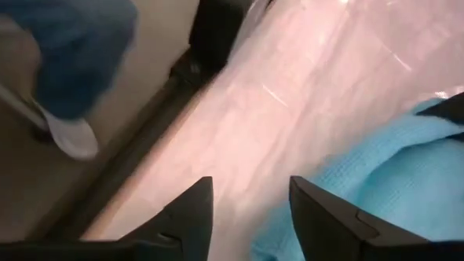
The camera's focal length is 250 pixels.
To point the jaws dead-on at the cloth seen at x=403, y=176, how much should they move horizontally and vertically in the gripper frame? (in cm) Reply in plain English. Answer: It's 11.9 cm to the right and 3.2 cm down in the gripper's frame.
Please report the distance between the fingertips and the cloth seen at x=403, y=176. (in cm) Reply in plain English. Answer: Something like 14.0 cm.
